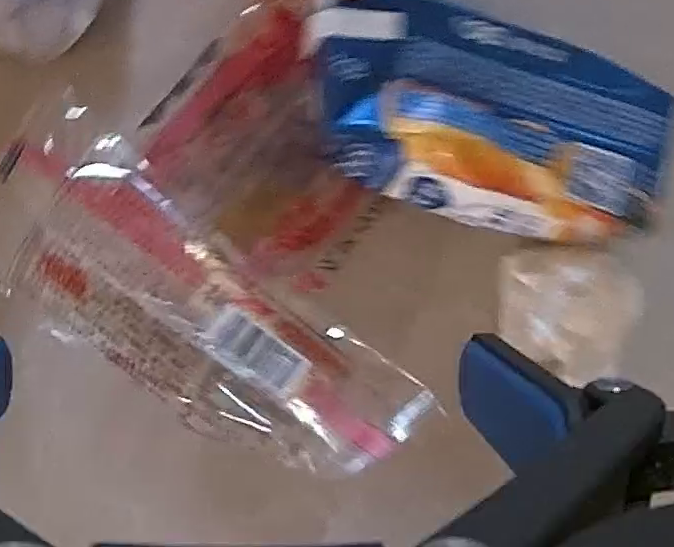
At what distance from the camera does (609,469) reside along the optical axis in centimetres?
8.4

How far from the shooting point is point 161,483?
0.727ft

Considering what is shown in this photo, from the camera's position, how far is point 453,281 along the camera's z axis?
0.225m

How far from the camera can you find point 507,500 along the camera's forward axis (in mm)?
77

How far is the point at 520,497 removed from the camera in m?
0.078

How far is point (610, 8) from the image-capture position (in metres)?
0.229

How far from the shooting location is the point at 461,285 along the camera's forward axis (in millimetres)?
226

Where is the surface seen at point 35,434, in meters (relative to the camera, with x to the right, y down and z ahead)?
(-0.093, 0.053, 0.217)

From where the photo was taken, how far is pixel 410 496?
0.748 feet

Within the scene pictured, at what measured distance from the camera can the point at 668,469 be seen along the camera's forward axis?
94mm
